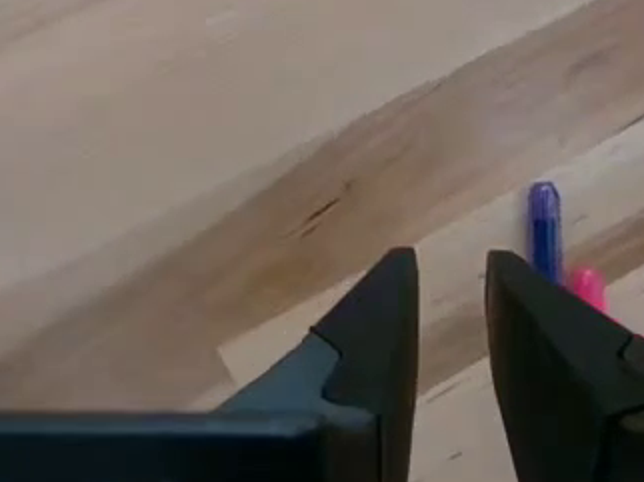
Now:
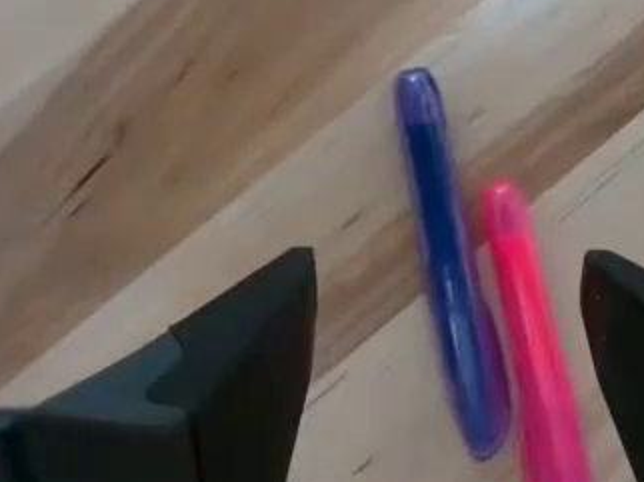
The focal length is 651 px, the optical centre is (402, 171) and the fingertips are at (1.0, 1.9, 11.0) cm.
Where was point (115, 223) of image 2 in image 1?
[333, 243]
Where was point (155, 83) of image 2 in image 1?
[377, 160]
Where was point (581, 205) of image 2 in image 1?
[638, 295]
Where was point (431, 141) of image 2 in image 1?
[548, 230]
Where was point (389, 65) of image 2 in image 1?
[528, 176]
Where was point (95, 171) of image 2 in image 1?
[328, 207]
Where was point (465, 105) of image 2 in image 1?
[573, 211]
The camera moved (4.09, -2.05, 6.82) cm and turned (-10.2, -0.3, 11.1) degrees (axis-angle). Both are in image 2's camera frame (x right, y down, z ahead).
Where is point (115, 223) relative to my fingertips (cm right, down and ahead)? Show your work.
Match in image 1: (333, 243)
Lens distortion: small
With the camera's turn undone = (333, 243) rotated by (10.2, 0.3, -11.1) degrees = (341, 139)
Disparity in x = 341 - 115 = 226 px
Pixels from centre = 341 - 402 = -61 px
Depth = (focal length · move right - pixels from centre · move ahead) / disparity = (651 · 4.09 - (-61) · 6.82) / 226 = (2662.59 - (-416.02)) / 226 = 3078.61 / 226 = 13.6 cm
Right of the camera = (x - centre x) · depth / focal length = (115 - 402) · 13.6 / 651 = -6.0 cm
Down from the camera = (y - centre y) · depth / focal length = (223 - 171) · 13.6 / 651 = 1.1 cm
Offset = (right, down, depth) - fingertips = (-6.0, 1.1, 13.6) - (1.0, 1.9, 11.0) = (-7.0, -0.8, 2.6) cm
Would the fingertips close on that exact spot? no
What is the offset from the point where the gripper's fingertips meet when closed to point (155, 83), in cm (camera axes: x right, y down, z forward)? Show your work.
Match in image 1: (377, 160)
Lens distortion: small
With the camera's turn undone = (377, 160) rotated by (10.2, 0.3, -11.1) degrees = (367, 48)
Disparity in x = 367 - 155 = 212 px
Pixels from centre = 367 - 402 = -35 px
Depth = (focal length · move right - pixels from centre · move ahead) / disparity = (651 · 4.09 - (-35) · 6.82) / 212 = (2662.59 - (-238.7)) / 212 = 2901.29 / 212 = 13.7 cm
Right of the camera = (x - centre x) · depth / focal length = (155 - 402) · 13.7 / 651 = -5.2 cm
Down from the camera = (y - centre y) · depth / focal length = (83 - 171) · 13.7 / 651 = -1.9 cm
Offset = (right, down, depth) - fingertips = (-5.2, -1.9, 13.7) - (1.0, 1.9, 11.0) = (-6.2, -3.8, 2.7) cm
Would the fingertips close on that exact spot? no
